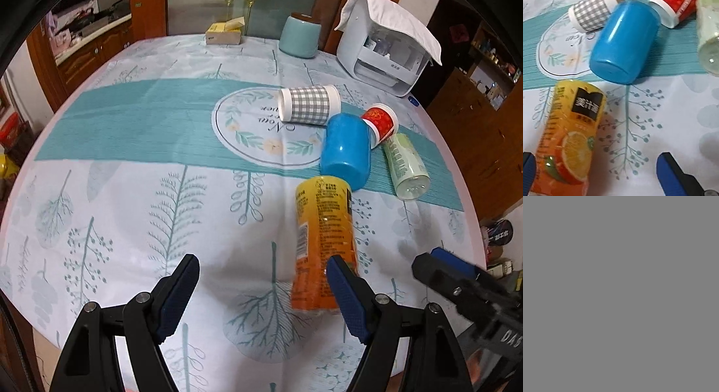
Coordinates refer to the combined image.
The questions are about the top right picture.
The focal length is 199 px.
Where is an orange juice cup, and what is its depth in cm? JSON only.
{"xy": [568, 141], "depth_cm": 18.2}
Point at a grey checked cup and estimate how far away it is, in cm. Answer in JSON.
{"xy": [594, 10], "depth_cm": 28.1}
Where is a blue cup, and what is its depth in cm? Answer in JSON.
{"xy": [623, 42], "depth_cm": 21.8}
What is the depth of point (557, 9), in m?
0.434
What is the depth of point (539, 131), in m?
0.276
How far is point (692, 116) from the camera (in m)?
0.200
